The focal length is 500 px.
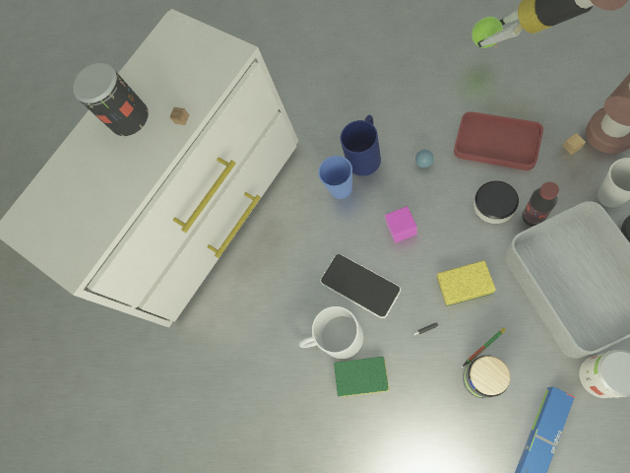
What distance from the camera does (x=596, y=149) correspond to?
105.1 centimetres

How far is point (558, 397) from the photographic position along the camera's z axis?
0.876m

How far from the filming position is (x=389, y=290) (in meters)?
1.029

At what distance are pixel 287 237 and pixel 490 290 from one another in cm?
43.8

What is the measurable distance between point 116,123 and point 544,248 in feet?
2.735

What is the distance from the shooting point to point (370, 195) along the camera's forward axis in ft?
3.652

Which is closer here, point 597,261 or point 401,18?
point 597,261

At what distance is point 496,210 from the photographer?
1013mm

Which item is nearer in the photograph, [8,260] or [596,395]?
[596,395]

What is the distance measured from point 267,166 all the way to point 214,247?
213 millimetres

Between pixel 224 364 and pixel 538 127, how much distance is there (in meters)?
0.838

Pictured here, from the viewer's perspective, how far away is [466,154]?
1.083 meters

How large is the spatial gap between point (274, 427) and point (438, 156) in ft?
2.196

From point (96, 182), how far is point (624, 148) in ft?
3.338

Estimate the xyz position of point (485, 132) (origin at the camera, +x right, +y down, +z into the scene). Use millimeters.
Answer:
(377, -229, 1107)

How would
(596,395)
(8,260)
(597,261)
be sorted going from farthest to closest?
1. (8,260)
2. (597,261)
3. (596,395)

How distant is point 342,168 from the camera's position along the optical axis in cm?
109.8

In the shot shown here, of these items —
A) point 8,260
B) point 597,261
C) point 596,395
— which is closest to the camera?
point 596,395

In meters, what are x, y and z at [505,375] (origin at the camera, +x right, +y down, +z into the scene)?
(0.312, 0.228, 0.821)

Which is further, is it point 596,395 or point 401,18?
point 401,18

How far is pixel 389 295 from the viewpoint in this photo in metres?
1.025

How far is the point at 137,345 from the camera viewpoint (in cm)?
110.2

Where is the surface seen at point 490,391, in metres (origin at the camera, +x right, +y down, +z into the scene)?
(0.286, 0.253, 0.818)
